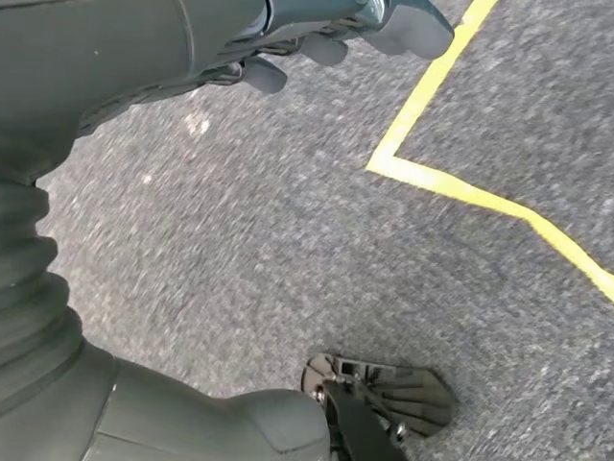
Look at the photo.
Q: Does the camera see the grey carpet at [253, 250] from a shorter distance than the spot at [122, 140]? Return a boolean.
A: True
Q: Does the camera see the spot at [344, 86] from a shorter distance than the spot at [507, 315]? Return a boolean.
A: False
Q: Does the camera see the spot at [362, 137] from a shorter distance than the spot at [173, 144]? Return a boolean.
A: True
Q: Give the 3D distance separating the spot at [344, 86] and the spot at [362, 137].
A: 2.9 in
